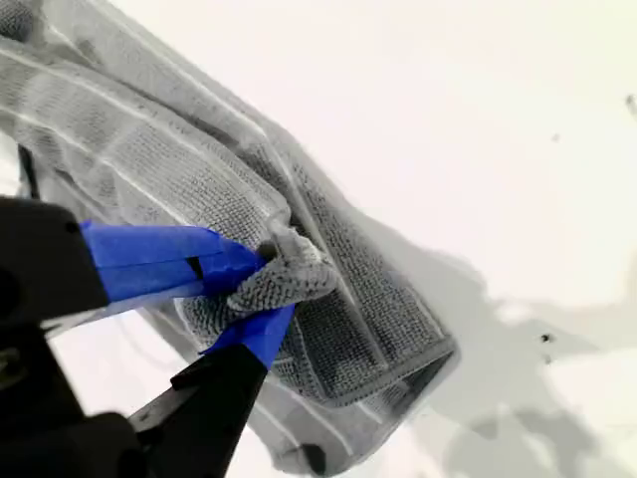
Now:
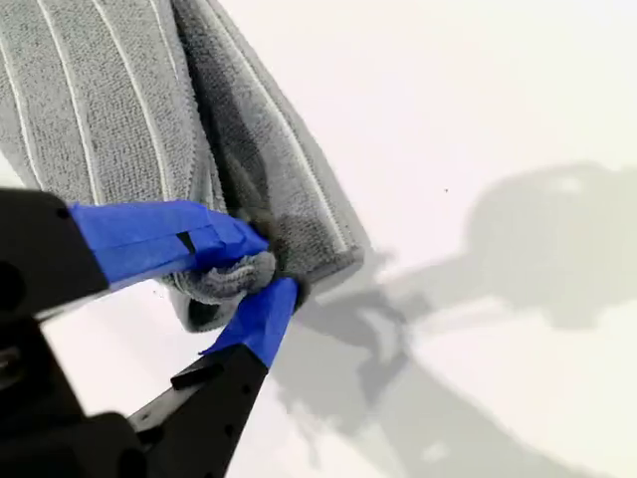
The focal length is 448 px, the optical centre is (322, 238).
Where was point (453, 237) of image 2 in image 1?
[445, 427]
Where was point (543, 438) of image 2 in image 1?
out of view
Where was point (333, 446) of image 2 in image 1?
out of view
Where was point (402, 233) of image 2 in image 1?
[407, 427]
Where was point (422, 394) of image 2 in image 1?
out of view
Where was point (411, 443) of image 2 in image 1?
out of view
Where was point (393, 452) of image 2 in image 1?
out of view
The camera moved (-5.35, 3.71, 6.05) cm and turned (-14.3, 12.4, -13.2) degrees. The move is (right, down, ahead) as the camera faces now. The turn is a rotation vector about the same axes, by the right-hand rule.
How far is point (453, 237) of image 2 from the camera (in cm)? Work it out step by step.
In image 1: (445, 427)
Lens distortion: small
With the camera's turn undone = (445, 427) rotated by (14.3, -12.4, 13.2) degrees = (311, 313)
Shift in x = 311 − 453 = -142 px
Pixels from centre = 311 − 322 = -11 px
Depth = (focal length × move right − pixels from centre × move ahead) / shift = (448 × (-5.35) − (-11) × 6.05) / (-142) = (-2396.8 − (-66.55)) / (-142) = -2330.25 / (-142) = 16.4 cm
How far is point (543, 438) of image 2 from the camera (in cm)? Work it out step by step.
In image 1: out of view, so can't triangulate
Depth by eye ≈ 16.3 cm
